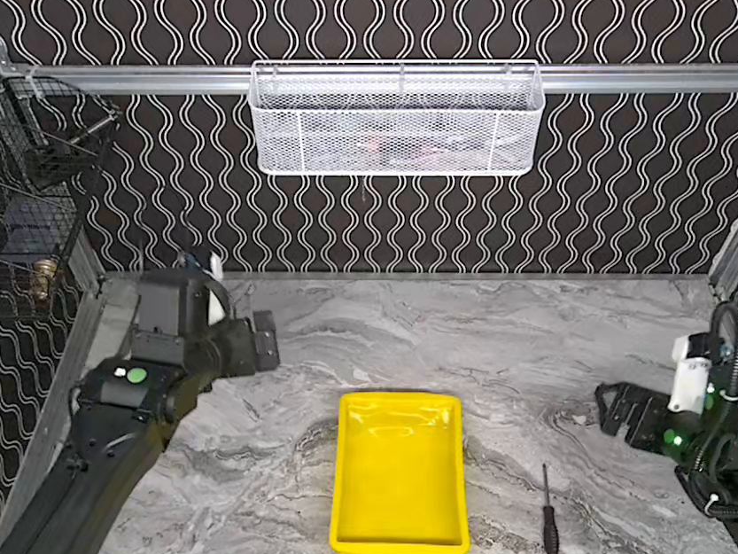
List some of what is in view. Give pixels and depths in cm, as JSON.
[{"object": "yellow plastic bin", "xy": [397, 498], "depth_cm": 94.5}, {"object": "white wire mesh basket", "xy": [403, 128], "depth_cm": 131.5}]
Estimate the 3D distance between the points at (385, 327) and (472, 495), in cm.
33.8
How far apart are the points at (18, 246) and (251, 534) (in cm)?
49.3
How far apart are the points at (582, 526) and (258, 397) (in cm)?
52.7
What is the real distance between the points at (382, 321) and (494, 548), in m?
0.437
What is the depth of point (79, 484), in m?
0.480
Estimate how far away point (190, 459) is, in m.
0.994
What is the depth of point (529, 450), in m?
1.000
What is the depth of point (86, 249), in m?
1.194
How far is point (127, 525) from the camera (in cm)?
93.0
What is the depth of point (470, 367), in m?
1.104
